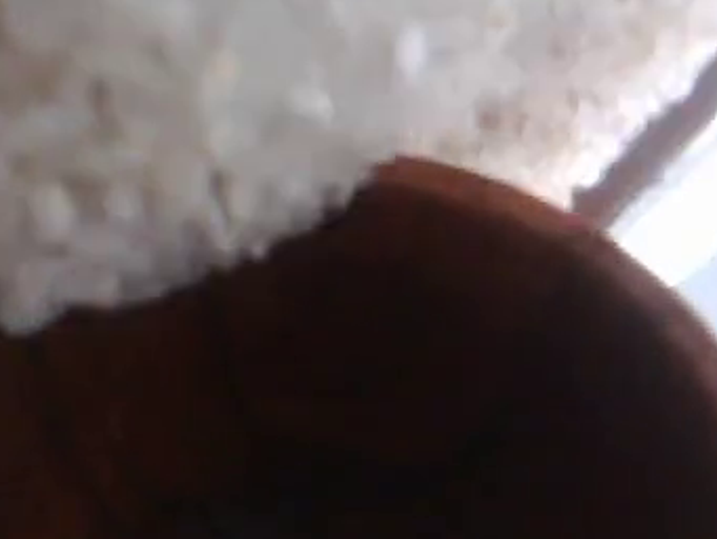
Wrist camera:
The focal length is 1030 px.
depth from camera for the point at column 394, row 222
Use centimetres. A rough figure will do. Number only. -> 10
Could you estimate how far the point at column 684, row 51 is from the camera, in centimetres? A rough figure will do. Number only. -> 12
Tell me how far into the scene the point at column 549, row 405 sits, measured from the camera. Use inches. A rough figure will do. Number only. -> 4
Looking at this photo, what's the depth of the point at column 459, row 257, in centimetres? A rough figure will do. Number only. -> 10
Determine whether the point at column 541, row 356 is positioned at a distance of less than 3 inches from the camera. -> no
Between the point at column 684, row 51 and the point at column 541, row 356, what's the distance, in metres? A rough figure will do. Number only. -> 0.05
